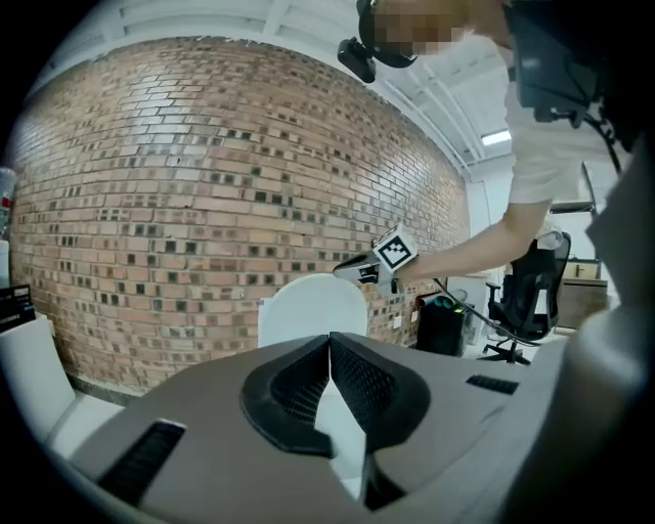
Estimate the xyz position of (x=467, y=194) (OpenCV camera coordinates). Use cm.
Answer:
(256.2, -117.0, 218.5)

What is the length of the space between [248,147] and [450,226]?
2.207m

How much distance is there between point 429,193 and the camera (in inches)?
53.54

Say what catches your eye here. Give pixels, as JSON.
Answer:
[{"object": "white toilet lid", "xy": [308, 312]}]

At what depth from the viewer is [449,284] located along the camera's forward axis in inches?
61.22

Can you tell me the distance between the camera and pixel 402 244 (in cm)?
29.0

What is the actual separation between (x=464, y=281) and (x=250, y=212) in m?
2.074

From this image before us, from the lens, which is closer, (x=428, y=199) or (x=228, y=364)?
(x=228, y=364)

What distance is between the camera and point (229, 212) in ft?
1.887

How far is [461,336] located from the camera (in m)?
0.953

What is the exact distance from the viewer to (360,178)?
90.7cm

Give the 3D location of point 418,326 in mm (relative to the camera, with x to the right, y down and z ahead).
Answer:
(845, 659, 1281)

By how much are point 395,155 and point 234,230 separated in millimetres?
1311

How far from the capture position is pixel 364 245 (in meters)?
0.928

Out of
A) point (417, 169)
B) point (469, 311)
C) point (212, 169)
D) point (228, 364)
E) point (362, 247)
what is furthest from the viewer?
point (417, 169)

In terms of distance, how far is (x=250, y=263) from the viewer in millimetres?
624

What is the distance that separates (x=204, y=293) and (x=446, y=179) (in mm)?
2680

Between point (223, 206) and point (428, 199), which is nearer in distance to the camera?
point (223, 206)
